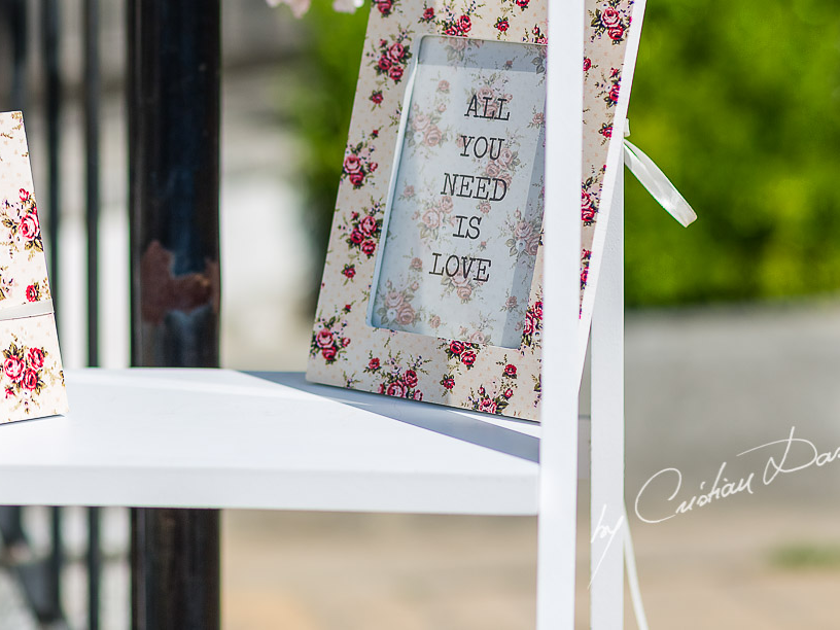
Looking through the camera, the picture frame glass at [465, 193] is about 947 millimeters away.
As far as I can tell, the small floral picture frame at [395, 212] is 966 millimeters from the camera.
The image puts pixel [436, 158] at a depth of 957 millimeters.
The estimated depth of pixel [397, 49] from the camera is 968 millimeters.
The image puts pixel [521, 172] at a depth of 931 millimeters.
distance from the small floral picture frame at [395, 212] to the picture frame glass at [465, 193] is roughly 39 millimeters
